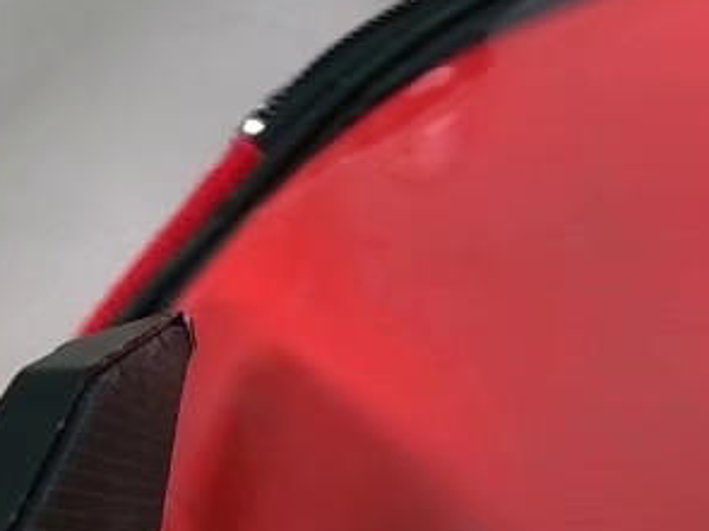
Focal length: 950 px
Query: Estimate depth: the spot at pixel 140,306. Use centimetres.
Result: 12.1 centimetres.
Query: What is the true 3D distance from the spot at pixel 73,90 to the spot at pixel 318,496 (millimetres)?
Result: 111 millimetres.
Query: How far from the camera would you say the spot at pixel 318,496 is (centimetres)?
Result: 10.3 centimetres.
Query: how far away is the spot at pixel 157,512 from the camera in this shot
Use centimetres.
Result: 9.2 centimetres.
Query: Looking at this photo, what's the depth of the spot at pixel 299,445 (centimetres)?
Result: 10.6 centimetres.
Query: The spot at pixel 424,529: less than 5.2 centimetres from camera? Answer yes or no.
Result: No.
